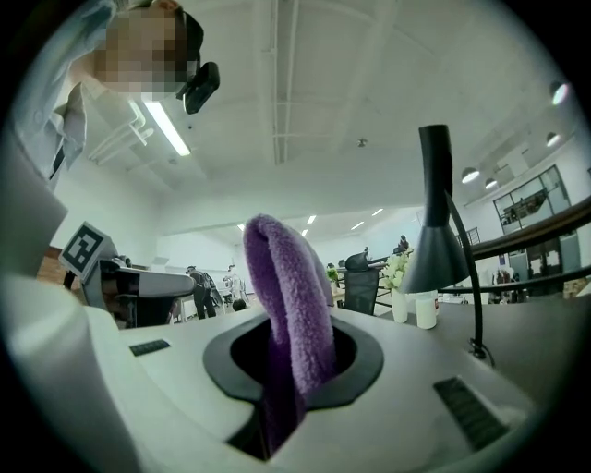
The distance from the surface at (215,156) to the surface at (201,221) is 1.37 m.
Of the surface at (268,211) and the surface at (189,281), the more distant from the viewpoint is the surface at (268,211).
Measured in 3D, the distance from the surface at (283,193) to the surface at (189,281) is 2.79 m.
From the surface at (245,151) to the surface at (268,211) it is 1.32 m.
The range from the camera to the surface at (215,156) is 2.40 m.
The depth of the surface at (201,221) is 2.58 m.
